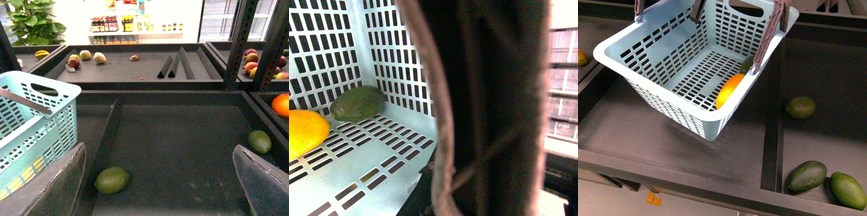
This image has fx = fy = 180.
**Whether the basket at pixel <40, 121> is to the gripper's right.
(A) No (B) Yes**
A

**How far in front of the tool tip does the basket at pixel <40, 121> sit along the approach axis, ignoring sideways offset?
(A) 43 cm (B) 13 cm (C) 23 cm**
C

